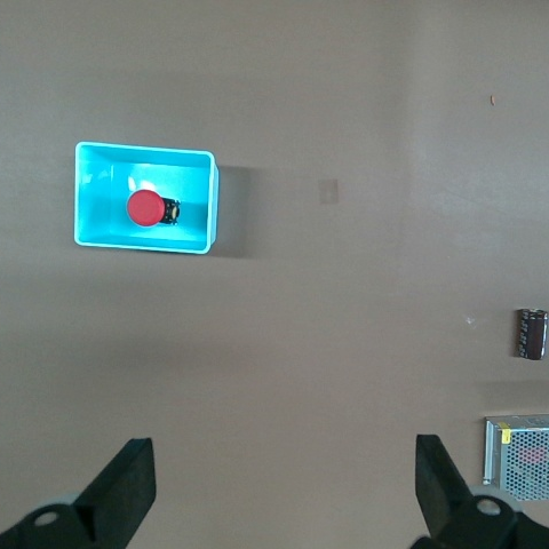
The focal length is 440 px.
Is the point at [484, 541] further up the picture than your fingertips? no
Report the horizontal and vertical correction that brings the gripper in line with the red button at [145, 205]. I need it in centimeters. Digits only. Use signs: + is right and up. -16.7, 11.3
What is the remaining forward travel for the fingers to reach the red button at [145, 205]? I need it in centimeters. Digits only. 30.6
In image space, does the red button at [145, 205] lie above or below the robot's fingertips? above
